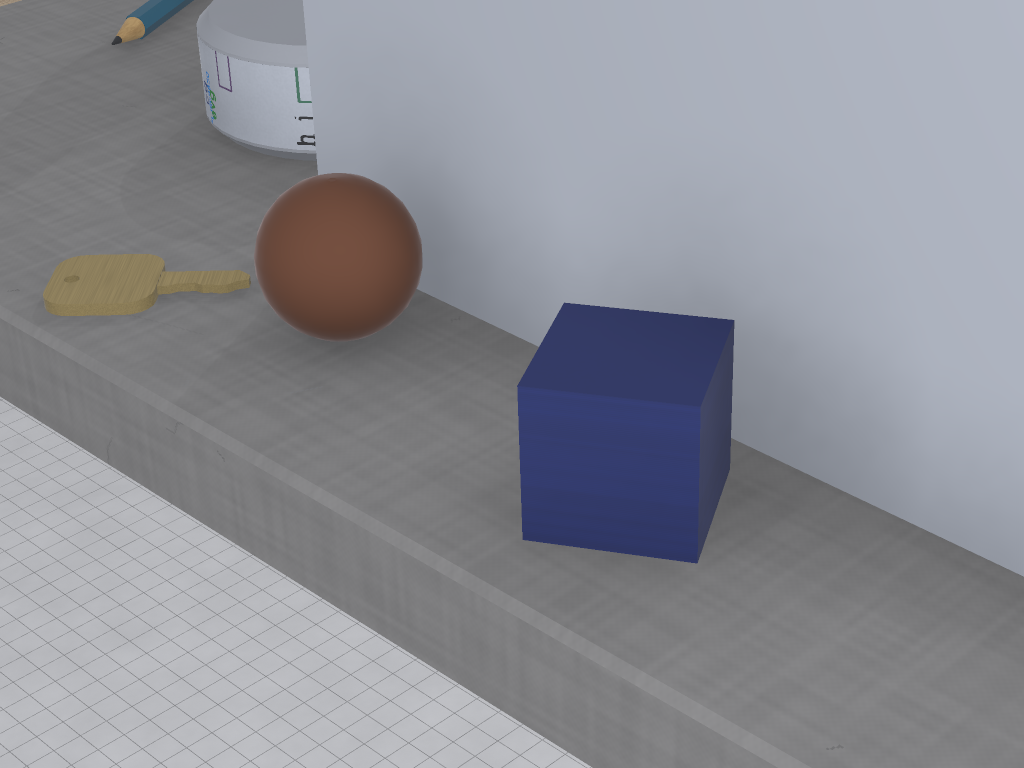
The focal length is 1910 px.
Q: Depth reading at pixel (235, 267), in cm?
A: Roughly 49.5 centimeters.
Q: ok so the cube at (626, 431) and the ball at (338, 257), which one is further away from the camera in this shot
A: The ball.
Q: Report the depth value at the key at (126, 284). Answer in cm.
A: Roughly 48.1 centimeters.
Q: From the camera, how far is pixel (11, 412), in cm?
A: Roughly 228.6 centimeters.
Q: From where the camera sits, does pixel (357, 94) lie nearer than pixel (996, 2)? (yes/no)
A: No.
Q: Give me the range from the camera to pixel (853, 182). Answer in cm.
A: Roughly 36.2 centimeters.
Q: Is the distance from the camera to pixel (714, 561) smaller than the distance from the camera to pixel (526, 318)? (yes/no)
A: Yes.
